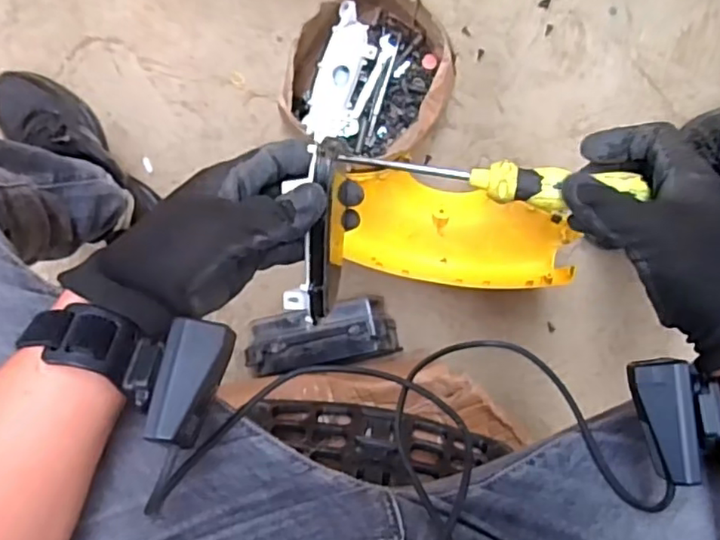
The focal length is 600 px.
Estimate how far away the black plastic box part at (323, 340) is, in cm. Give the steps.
Opposite edges: (244, 354), (395, 323)
Physical size ≈ 19.1 cm
Size in pixels = √((395 - 244)² + (354 - 323)²) = 154 px
Distance = focal length · physical size / size in pixels = 600 · 19.1 / 154 = 74.4 cm
